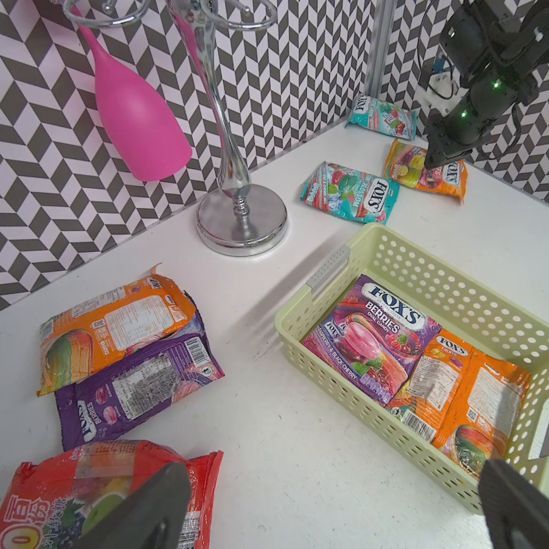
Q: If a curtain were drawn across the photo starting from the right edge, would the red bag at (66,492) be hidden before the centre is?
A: no
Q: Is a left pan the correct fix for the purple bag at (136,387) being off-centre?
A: yes
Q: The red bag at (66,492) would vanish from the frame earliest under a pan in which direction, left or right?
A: right
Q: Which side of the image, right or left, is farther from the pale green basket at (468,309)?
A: left
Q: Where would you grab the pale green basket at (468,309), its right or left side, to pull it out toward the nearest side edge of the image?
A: right
